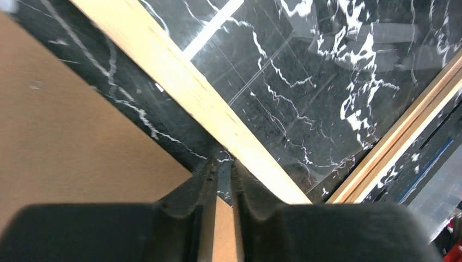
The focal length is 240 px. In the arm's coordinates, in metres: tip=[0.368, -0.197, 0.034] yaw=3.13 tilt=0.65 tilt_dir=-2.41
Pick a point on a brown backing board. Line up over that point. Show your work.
Brown backing board: at (79, 156)
Where the gripper would land: (213, 151)
Error right in the picture ≈ -0.075 m
Error up in the picture ≈ 0.020 m, ignoring height (the point only appears below the landing spot because of the viewpoint)
Picture right, in the arm's axes = (cos(yaw), sin(yaw)) = (cos(3.13), sin(3.13)) = (-1.000, 0.012)
Picture up, in the arm's axes = (-sin(yaw), cos(yaw)) = (-0.012, -1.000)
Move = error right × picture right + error up × picture up = -0.075 × (-1.000, 0.012) + 0.020 × (-0.012, -1.000) = (0.075, -0.021) m
Target = tip + move = (0.368, -0.197) + (0.075, -0.021) = (0.443, -0.218) m
Distance to move = √(0.075² + (-0.021)²) = 0.078 m
Lined up to begin with (within 0.02 m)? 0.078 ≥ 0.02, so no
